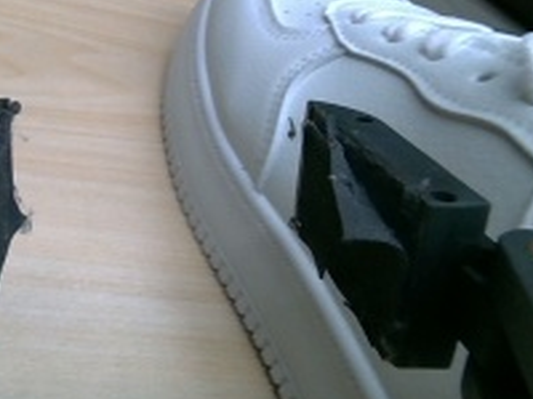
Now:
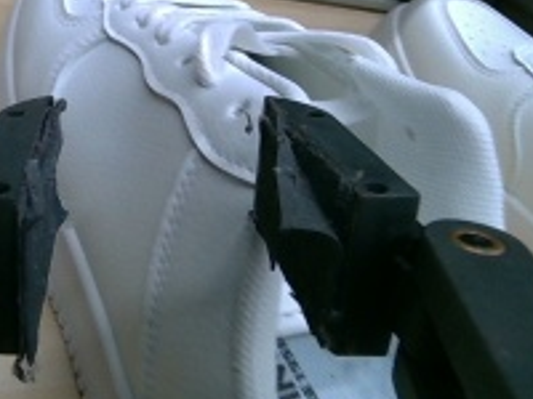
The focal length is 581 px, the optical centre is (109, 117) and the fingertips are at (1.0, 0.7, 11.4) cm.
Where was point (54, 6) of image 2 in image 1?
[262, 18]
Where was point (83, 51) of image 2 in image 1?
[314, 67]
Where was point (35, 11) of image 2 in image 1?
[237, 23]
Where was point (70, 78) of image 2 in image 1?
[300, 95]
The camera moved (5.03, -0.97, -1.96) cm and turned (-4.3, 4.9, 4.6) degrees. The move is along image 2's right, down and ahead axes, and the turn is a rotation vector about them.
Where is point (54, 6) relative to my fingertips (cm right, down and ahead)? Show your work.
In image 1: (262, 18)
Lens distortion: small
Corrected for the turn = (262, 18) rotated by (4.3, -4.9, -4.6) degrees = (202, -35)
Parallax in x = 202 − 54 = 148 px
Pixels from centre = 202 − 109 = 93 px
Depth = (focal length × move right − pixels from centre × move ahead) / parallax = (581 × 5.03 − 93 × (-1.96)) / 148 = (2922.43 − (-182.28)) / 148 = 3104.71 / 148 = 21.0 cm
Right of the camera = (x − centre x) × depth / focal length = (54 − 109) × 21.0 / 581 = -2.0 cm
Down from the camera = (y − centre y) × depth / focal length = (6 − 117) × 21.0 / 581 = -4.0 cm
Offset = (right, down, depth) − fingertips = (-2.0, -4.0, 21.0) − (1.0, 0.7, 11.4) = (-3.0, -4.7, 9.6) cm
Between the fingers? no
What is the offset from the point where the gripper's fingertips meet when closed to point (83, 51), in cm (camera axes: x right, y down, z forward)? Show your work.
In image 1: (314, 67)
Lens distortion: small
Corrected for the turn = (314, 67) rotated by (4.3, -4.9, -4.6) degrees = (255, 10)
Parallax in x = 255 − 83 = 172 px
Pixels from centre = 255 − 109 = 146 px
Depth = (focal length × move right − pixels from centre × move ahead) / parallax = (581 × 5.03 − 146 × (-1.96)) / 172 = (2922.43 − (-286.16)) / 172 = 3208.59 / 172 = 18.7 cm
Right of the camera = (x − centre x) × depth / focal length = (83 − 109) × 18.7 / 581 = -0.8 cm
Down from the camera = (y − centre y) × depth / focal length = (51 − 117) × 18.7 / 581 = -2.1 cm
Offset = (right, down, depth) − fingertips = (-0.8, -2.1, 18.7) − (1.0, 0.7, 11.4) = (-1.8, -2.8, 7.3) cm
Between the fingers? no
